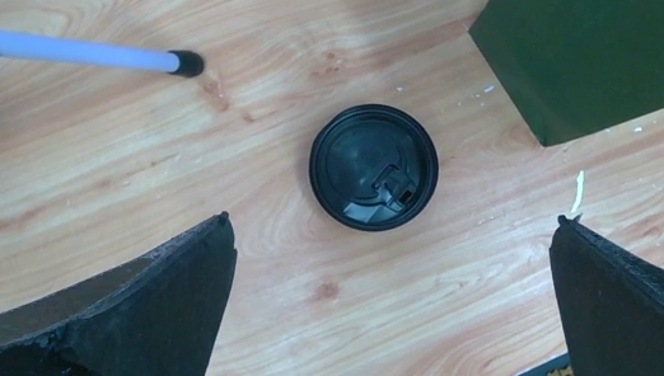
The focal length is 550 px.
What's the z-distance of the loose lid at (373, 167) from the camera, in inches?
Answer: 15.8 in
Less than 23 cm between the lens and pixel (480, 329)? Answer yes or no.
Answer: no
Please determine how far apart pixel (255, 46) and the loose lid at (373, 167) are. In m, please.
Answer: 0.130 m
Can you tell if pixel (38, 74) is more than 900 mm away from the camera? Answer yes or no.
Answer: no
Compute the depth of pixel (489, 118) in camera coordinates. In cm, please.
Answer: 41.6 cm
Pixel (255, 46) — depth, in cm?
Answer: 42.3 cm
